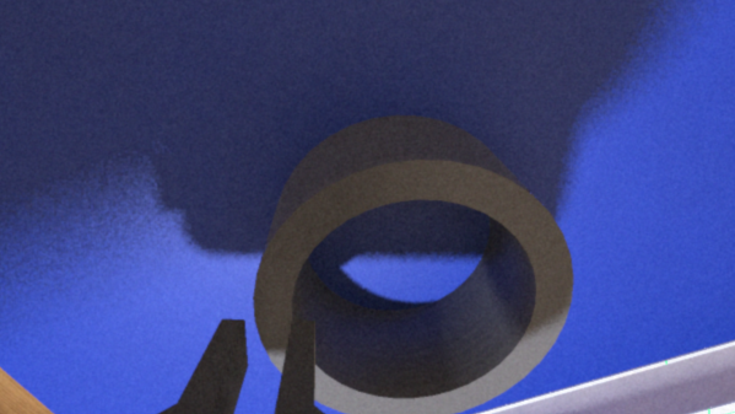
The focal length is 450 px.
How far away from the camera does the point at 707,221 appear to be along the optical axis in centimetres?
18.7

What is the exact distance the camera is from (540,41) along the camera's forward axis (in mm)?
153

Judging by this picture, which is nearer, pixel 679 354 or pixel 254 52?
pixel 254 52

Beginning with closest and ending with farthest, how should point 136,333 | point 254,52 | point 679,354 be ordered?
point 254,52 < point 136,333 < point 679,354

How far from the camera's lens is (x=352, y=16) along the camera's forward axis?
14.6cm

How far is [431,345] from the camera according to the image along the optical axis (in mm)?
176

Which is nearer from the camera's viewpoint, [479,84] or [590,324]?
[479,84]

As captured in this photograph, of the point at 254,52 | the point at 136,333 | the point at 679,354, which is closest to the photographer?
the point at 254,52

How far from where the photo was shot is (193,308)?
0.192 meters

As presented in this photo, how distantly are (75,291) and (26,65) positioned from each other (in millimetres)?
91

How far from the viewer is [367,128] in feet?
0.497

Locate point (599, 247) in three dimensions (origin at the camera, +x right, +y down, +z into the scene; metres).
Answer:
(0.098, 0.017, 0.190)

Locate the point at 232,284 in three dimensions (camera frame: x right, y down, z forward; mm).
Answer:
(-57, 33, 188)

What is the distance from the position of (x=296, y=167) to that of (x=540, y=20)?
9.8cm

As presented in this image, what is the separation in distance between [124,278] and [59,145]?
58mm

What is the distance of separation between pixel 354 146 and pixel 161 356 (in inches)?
5.54

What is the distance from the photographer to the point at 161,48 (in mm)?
147

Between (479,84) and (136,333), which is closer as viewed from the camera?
(479,84)

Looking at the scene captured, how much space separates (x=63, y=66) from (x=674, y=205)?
233mm

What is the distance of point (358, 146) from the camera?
5.38 inches

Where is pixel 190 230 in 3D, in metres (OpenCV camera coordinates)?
(-0.070, 0.009, 0.176)

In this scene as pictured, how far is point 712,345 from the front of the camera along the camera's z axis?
0.218 m

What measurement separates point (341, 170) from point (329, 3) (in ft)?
0.192
